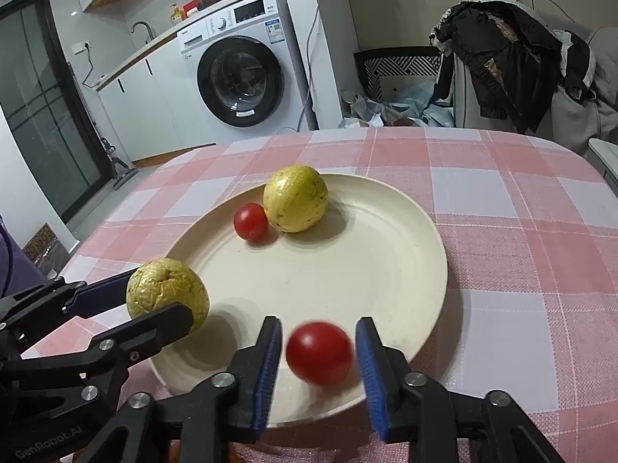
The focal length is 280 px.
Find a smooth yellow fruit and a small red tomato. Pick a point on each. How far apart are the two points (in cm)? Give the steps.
Smooth yellow fruit: at (295, 194), depth ≈ 18.7 cm
Small red tomato: at (318, 349), depth ≈ 11.1 cm
Offset across the image ≈ 8.1 cm
Depth offset = 18.7 - 11.1 = 7.6 cm
Straight-line distance = sqrt(offset across the image^2 + depth offset^2) = sqrt(8.1^2 + 7.6^2) = 11.1 cm
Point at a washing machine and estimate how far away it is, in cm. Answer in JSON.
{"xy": [241, 52], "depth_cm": 98.6}
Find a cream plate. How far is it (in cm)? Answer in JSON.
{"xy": [375, 257], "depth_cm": 18.2}
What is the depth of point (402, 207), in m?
0.184
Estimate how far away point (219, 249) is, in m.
0.224
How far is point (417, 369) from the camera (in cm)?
12.9
